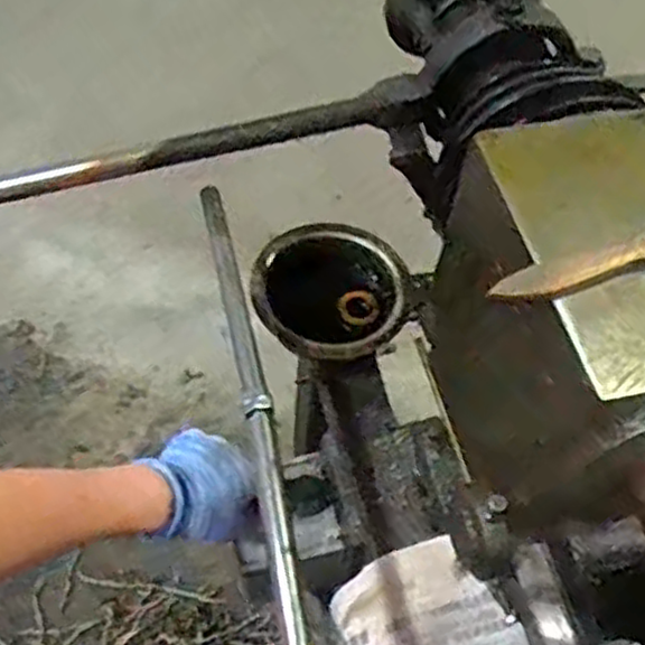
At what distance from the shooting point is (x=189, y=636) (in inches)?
49.05

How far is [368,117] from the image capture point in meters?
0.584

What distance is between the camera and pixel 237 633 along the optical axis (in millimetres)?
1237

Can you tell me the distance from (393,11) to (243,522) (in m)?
0.402

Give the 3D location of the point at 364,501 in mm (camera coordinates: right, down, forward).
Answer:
(35, 150, 687)

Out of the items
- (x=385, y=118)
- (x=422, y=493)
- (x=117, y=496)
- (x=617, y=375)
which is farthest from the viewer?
(x=422, y=493)

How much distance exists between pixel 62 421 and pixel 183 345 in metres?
0.262

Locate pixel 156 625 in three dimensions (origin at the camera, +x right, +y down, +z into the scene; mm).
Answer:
(-256, 467, 1260)

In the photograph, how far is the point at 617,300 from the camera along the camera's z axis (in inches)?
15.48

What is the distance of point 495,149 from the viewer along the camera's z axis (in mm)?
458

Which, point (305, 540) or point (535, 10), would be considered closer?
point (535, 10)

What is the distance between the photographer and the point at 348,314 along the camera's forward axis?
2.343 feet

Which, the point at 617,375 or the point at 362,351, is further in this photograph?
the point at 362,351

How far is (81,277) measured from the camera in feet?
5.049

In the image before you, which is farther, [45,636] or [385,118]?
[45,636]

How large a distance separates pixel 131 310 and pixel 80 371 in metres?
0.164

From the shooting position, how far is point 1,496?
18.44 inches

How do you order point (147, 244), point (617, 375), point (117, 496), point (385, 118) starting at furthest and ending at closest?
point (147, 244), point (385, 118), point (117, 496), point (617, 375)

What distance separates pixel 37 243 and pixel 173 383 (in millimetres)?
410

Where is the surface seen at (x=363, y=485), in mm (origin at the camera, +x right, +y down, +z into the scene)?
(34, 137, 690)

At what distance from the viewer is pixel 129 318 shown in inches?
62.54

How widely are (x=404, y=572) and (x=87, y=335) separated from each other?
110.5cm

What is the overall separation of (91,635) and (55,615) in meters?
0.068
